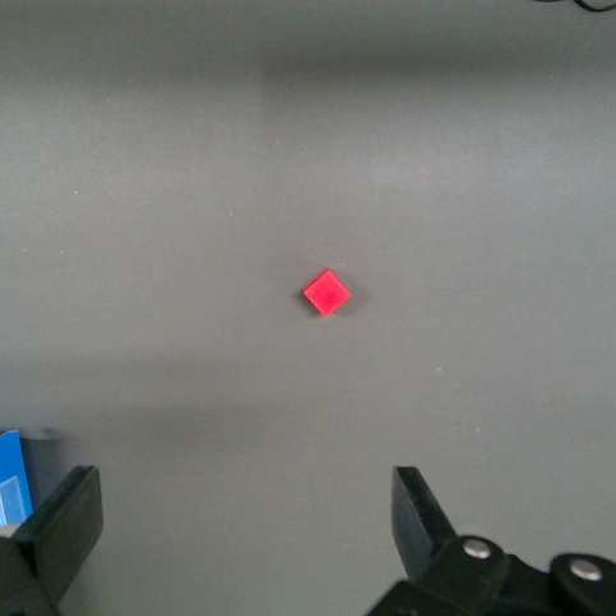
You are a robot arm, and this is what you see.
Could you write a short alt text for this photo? An open black gripper above a grey surface with a small red block on it.
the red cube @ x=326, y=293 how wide 39 millimetres, roughly.
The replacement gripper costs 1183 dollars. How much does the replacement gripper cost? The replacement gripper costs 1183 dollars.
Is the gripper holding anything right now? No, nothing visible
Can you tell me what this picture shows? A small red block sits on a plain grey surface, with black gripper fingers at the bottom corners and part of a blue object at the left edge.
